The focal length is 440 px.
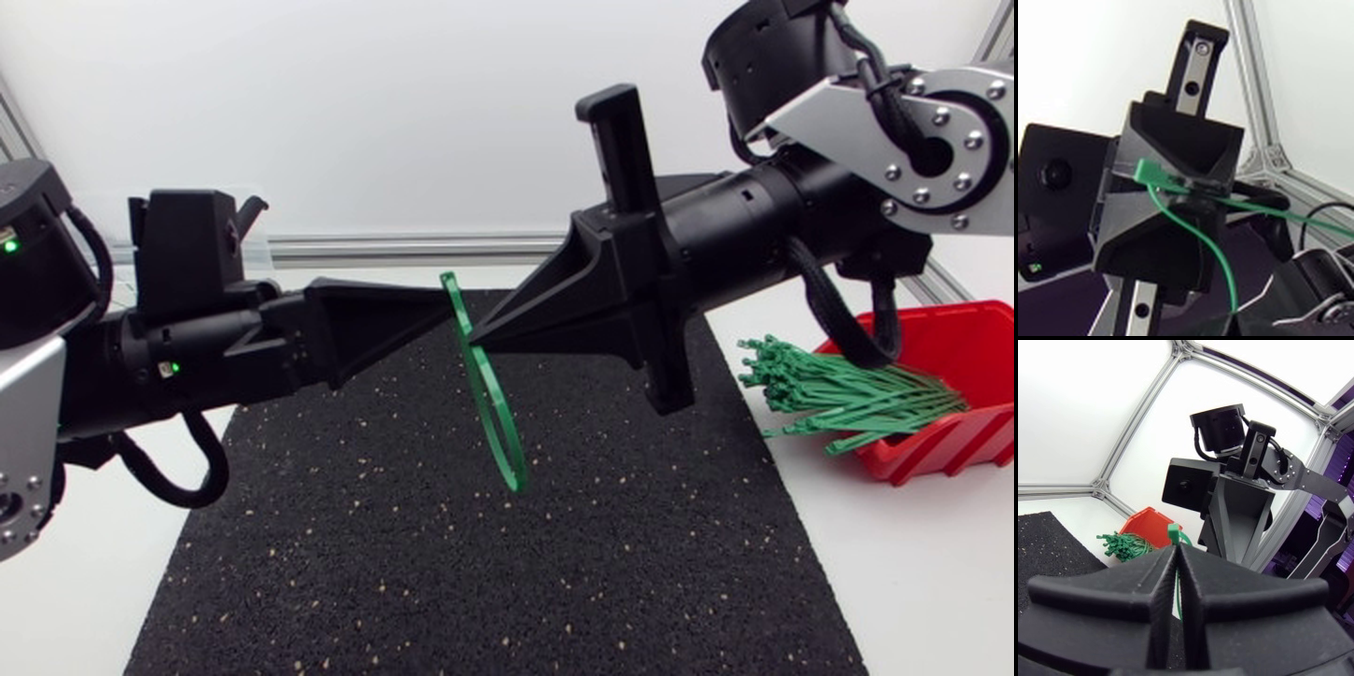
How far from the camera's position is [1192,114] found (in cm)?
18.1

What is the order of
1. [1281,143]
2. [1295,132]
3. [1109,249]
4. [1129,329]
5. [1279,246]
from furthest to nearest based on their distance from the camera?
[1279,246]
[1281,143]
[1295,132]
[1129,329]
[1109,249]

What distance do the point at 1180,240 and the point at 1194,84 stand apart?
72 millimetres

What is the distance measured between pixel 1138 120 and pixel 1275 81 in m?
0.607

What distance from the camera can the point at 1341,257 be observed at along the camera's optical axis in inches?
18.43

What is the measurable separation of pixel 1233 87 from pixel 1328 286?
0.469 metres

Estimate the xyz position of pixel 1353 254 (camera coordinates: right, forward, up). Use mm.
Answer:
(191, 472, -98)

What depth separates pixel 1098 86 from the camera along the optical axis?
0.752 m

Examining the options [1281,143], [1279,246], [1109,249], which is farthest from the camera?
[1279,246]

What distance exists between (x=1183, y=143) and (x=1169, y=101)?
0.101 ft

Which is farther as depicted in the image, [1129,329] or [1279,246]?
[1279,246]

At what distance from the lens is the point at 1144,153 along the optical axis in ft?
0.479

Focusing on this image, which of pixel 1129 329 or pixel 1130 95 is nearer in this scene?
pixel 1129 329

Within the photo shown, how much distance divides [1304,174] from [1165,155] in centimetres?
62.7

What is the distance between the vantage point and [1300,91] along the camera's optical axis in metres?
0.664

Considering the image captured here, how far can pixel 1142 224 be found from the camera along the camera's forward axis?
0.140 m

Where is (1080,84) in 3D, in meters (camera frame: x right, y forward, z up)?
(-0.185, 0.744, 0.147)

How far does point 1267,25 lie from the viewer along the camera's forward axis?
0.703 m

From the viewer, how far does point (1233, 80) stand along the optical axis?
2.619ft

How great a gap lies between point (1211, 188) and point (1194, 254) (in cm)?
6.6

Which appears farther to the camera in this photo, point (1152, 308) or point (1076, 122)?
point (1076, 122)

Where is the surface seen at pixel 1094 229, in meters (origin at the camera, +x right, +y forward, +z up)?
(-0.045, 0.209, -0.029)

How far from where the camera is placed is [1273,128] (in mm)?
798
